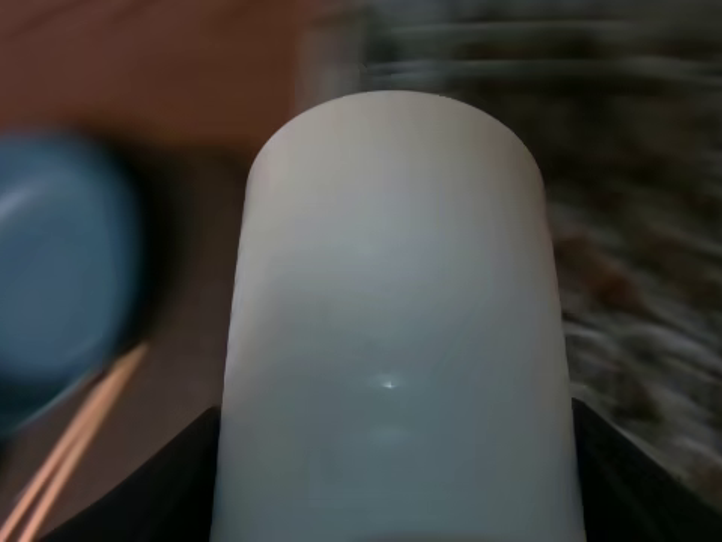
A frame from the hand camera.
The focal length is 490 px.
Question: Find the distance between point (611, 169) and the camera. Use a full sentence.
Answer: In camera coordinates, point (611, 169) has a depth of 30.1 cm.

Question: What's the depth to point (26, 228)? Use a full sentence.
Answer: The depth at point (26, 228) is 39.4 cm.

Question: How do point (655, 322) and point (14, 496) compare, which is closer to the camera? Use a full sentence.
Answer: Between point (655, 322) and point (14, 496), the one closer to the camera is point (655, 322).

